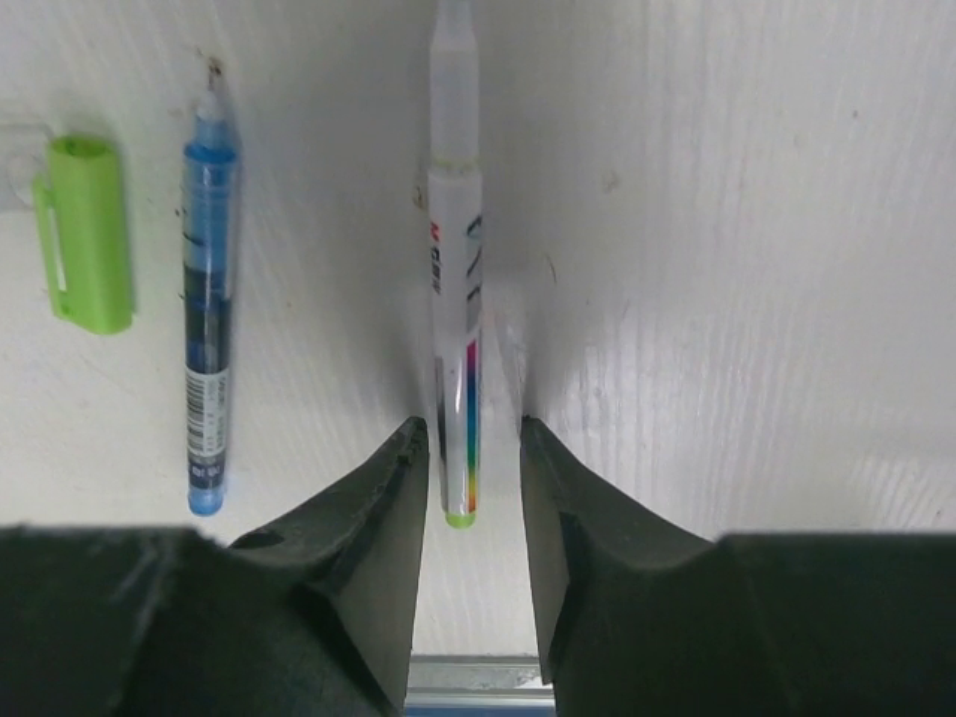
[request] If this shot were printed on clear film and looked at from the front, would the blue pen at [211, 157] appear on the left or right of the white pen at [453, 175]?
A) right
B) left
[reply] B
[request] With a barrier placed midway between the white pen at [453, 175] and the light green pen cap at [81, 208], which side of it in the image, right or left, would the arm reach to grab the light green pen cap at [81, 208]?
A) right
B) left
[reply] B
[request] If the two vertical halves of the frame changed places, would the light green pen cap at [81, 208] be found to the left of the centre line?
A) no
B) yes
[reply] A
[request] In the camera's view, would moving the gripper a little to the left bring it sideways nearer to the blue pen at [211, 157]?
A) yes
B) no
[reply] A
